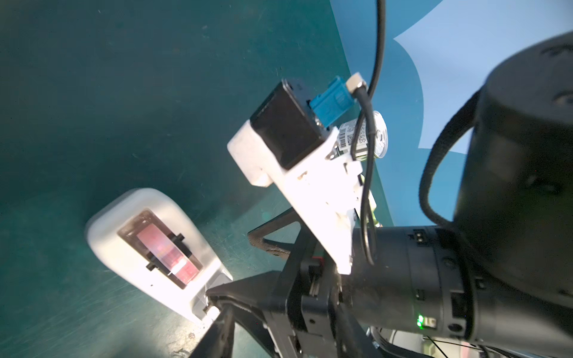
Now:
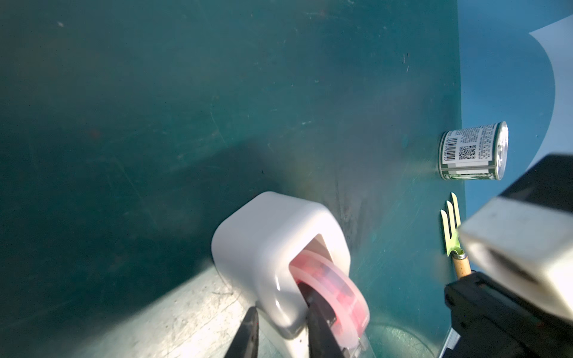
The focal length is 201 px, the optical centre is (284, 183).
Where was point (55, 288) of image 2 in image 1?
out of view
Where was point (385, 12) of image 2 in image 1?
[247, 40]
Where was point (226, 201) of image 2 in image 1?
[94, 200]
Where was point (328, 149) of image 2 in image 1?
[200, 151]
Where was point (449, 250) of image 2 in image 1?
hidden
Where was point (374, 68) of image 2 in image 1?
[243, 83]
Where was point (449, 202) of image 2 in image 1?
hidden
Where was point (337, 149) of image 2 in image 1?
[210, 150]
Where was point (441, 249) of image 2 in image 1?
hidden
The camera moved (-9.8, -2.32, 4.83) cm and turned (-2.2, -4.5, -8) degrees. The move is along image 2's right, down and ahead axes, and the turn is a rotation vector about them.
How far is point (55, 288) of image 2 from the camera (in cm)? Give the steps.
In image 1: out of view, so can't triangulate
Depth ≈ 7.7 cm
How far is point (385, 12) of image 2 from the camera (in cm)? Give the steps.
In image 1: (247, 40)
Lens distortion: small, but non-square pixels can throw off triangulation
Depth ≈ 19.1 cm
